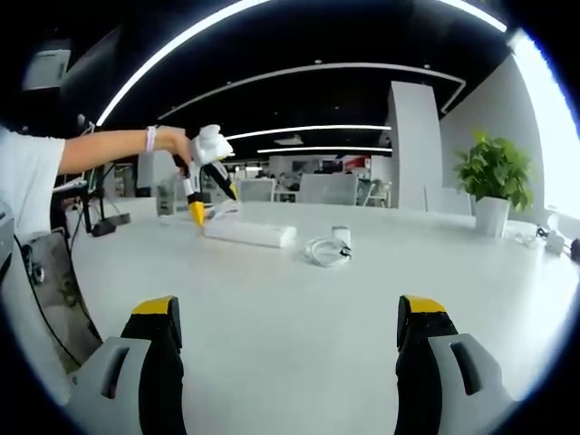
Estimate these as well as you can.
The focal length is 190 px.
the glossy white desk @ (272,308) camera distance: 18.6 cm
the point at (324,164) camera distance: 468.2 cm
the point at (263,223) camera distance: 60.3 cm
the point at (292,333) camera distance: 14.8 cm
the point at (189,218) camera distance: 65.9 cm
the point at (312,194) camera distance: 149.8 cm
